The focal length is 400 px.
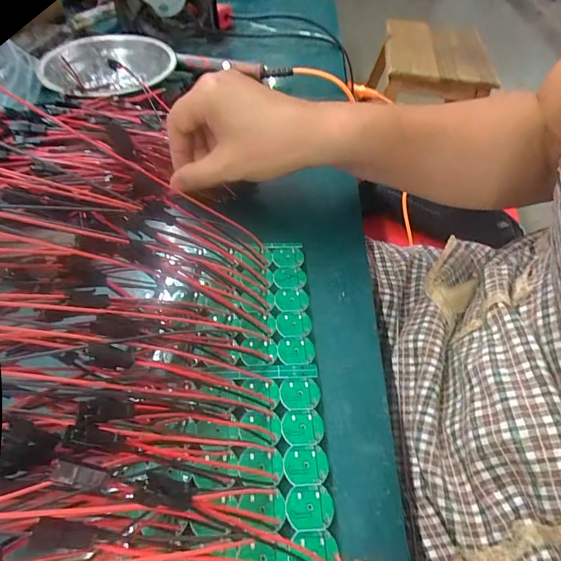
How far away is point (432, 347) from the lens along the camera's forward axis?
11.79 inches

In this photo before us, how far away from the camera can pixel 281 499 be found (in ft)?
0.62

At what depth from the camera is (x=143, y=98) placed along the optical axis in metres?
0.35

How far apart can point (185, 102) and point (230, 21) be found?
358 mm

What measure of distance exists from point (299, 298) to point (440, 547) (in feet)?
0.57

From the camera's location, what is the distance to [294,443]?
0.672 ft

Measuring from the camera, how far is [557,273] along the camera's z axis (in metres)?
0.21

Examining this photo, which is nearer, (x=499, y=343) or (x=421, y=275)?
(x=499, y=343)

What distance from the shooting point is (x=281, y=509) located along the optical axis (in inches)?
7.35

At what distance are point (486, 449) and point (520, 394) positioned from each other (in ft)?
0.12

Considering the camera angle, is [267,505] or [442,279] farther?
[442,279]

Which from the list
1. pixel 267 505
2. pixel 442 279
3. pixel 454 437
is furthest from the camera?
pixel 442 279

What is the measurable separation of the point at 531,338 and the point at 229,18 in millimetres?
541

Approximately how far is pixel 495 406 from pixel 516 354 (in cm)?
3.7

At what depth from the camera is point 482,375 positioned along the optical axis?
0.853 ft

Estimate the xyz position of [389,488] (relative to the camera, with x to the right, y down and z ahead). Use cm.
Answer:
(5.4, 10.4, 20.1)

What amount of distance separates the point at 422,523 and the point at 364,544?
9.5cm

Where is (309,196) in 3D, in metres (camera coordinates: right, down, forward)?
(0.027, -0.077, 0.371)

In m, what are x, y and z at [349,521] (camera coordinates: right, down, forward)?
(0.033, 0.115, 0.192)

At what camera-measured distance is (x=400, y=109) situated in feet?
0.94

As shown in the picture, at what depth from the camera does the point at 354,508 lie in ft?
0.64

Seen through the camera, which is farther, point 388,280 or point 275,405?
point 388,280

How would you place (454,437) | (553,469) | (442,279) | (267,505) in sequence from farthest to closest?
(442,279)
(454,437)
(553,469)
(267,505)
